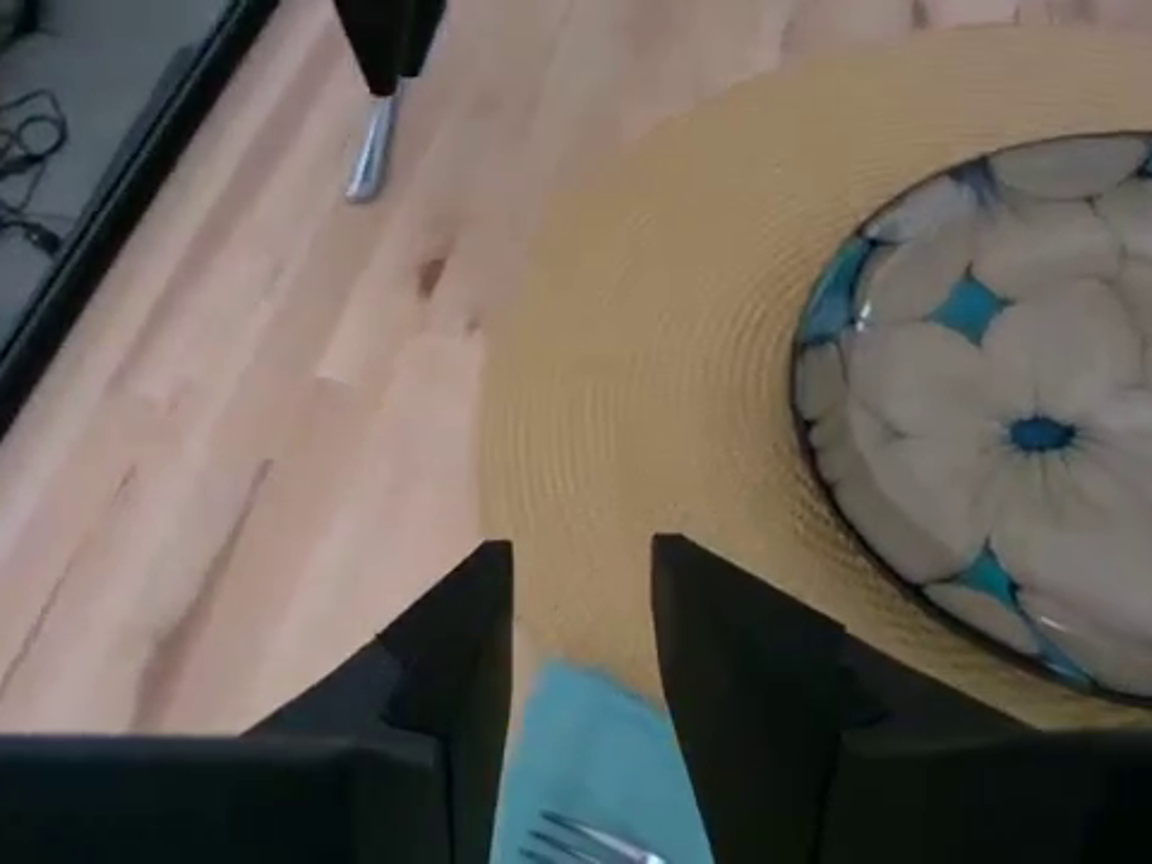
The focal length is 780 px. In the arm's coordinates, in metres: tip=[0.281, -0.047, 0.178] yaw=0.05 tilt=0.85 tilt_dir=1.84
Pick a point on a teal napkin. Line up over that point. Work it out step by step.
Teal napkin: pixel (596, 766)
Going straight down, the gripper lands at: (673, 734)
Gap right in the picture ≈ -0.026 m
Gap up in the picture ≈ -0.012 m
Picture right, in the arm's axes = (cos(yaw), sin(yaw)) = (cos(0.05), sin(0.05)) = (0.999, 0.050)
Picture up, in the arm's axes = (-sin(yaw), cos(yaw)) = (-0.050, 0.999)
Move = gap right × picture right + gap up × picture up = -0.026 × (0.999, 0.050) + (-0.012) × (-0.050, 0.999) = (-0.025, -0.013) m
Goal = tip + move = (0.281, -0.047) + (-0.025, -0.013) = (0.256, -0.060) m
Length of the move = √((-0.025)² + (-0.013)²) = 0.028 m
Lined up already (within 0.02 m)? 0.028 ≥ 0.02, so no
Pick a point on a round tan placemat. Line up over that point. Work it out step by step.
Round tan placemat: pixel (639, 435)
Going straight down, the gripper lands at: (673, 734)
Gap right in the picture ≈ -0.003 m
Gap up in the picture ≈ 0.117 m
Picture right, in the arm's axes = (cos(yaw), sin(yaw)) = (cos(0.05), sin(0.05)) = (0.999, 0.050)
Picture up, in the arm's axes = (-sin(yaw), cos(yaw)) = (-0.050, 0.999)
Move = gap right × picture right + gap up × picture up = -0.003 × (0.999, 0.050) + 0.117 × (-0.050, 0.999) = (-0.009, 0.117) m
Goal = tip + move = (0.281, -0.047) + (-0.009, 0.117) = (0.272, 0.070) m
Length of the move = √((-0.009)² + 0.117²) = 0.117 m
Lined up already (within 0.02 m)? 0.117 ≥ 0.02, so no
